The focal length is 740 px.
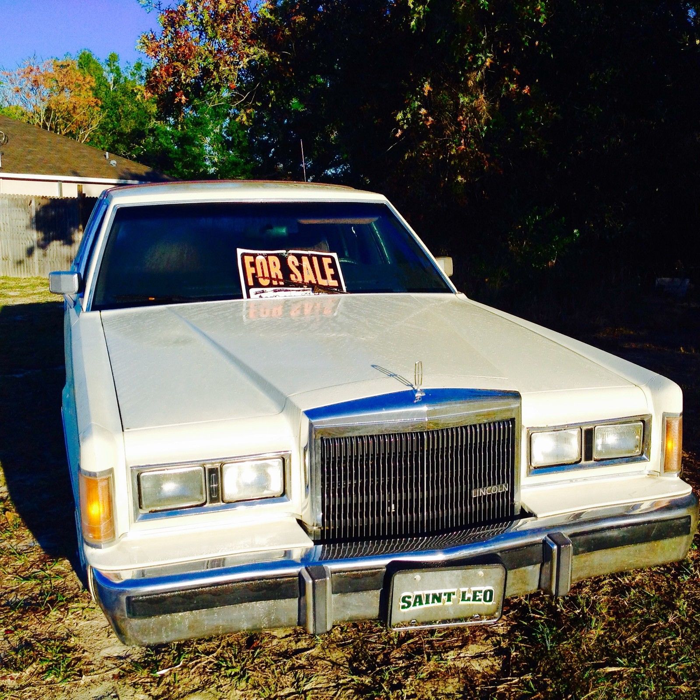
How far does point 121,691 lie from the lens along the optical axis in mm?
2498

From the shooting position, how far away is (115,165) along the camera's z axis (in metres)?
30.5

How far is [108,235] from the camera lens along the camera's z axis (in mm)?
3770

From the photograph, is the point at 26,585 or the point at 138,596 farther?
the point at 26,585

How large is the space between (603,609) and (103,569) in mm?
1996

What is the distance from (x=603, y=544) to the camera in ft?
8.23

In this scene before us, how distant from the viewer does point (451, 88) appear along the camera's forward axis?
902 cm

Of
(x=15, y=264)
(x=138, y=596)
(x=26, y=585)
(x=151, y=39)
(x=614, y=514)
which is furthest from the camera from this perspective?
(x=15, y=264)

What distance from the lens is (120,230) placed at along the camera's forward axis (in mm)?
3795

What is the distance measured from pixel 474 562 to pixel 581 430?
65 cm

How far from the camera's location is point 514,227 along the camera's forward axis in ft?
34.6

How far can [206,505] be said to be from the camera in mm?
2318

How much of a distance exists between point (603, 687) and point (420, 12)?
7.52 meters

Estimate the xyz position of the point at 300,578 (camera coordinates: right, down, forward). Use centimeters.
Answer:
(-15, 68, 221)

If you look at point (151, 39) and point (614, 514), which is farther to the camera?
point (151, 39)

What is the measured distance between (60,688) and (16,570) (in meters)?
0.98

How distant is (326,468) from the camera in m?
2.33

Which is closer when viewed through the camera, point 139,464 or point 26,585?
point 139,464

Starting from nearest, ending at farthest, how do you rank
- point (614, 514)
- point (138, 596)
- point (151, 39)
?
point (138, 596) < point (614, 514) < point (151, 39)

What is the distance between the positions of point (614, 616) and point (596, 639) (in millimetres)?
216

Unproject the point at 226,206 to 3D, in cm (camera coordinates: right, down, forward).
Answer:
(-66, -76, 393)

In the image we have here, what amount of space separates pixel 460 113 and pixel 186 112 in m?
8.71

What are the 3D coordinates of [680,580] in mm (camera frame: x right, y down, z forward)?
(1449, 1010, 3223)
